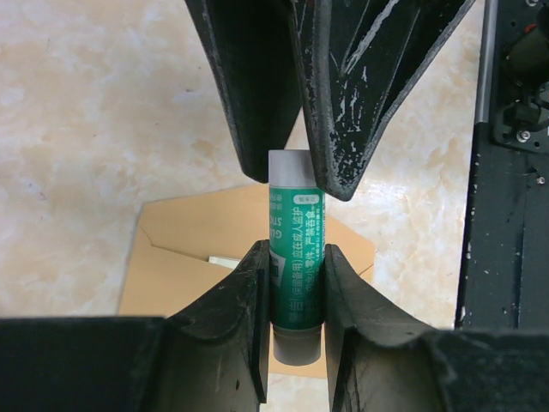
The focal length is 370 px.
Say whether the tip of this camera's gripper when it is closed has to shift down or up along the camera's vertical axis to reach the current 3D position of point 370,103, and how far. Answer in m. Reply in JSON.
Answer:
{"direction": "up", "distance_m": 0.050}

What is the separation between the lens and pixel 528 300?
1.212 feet

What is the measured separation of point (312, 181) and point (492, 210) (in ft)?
1.134

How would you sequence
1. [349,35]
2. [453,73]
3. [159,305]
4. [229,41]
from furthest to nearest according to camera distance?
[453,73], [159,305], [229,41], [349,35]

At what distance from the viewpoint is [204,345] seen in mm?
45

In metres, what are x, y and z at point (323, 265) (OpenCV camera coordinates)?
(0.017, 0.020, 0.124)

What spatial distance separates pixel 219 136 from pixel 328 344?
0.272m

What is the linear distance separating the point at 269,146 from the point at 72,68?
295 mm

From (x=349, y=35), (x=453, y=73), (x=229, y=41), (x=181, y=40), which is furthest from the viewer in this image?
(x=453, y=73)

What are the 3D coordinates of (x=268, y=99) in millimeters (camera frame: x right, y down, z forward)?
(-2, -38, 132)

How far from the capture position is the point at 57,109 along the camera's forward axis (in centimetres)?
33.7

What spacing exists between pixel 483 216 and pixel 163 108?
34.2cm

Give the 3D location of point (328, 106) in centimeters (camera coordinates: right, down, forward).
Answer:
(1.5, -2.7, 9.9)

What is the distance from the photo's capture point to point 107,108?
34.4 centimetres

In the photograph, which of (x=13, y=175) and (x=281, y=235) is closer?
(x=281, y=235)

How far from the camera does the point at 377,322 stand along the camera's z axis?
7.2 cm

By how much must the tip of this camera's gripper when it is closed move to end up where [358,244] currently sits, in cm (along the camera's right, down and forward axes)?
(7.2, 1.8, 20.7)

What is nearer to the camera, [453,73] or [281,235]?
[281,235]

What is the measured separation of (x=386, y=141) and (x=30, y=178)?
33.1 centimetres

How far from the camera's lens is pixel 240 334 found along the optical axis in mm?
70

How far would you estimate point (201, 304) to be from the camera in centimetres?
8.7

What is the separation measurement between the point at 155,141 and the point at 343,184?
273mm

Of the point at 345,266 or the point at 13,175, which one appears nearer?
the point at 345,266

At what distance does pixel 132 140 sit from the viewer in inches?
13.48

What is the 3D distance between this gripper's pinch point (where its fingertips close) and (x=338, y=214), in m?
0.218

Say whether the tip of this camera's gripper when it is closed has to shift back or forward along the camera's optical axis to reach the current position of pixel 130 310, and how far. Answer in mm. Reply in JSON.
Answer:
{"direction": "forward", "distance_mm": 170}

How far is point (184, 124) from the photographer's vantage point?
35.1cm
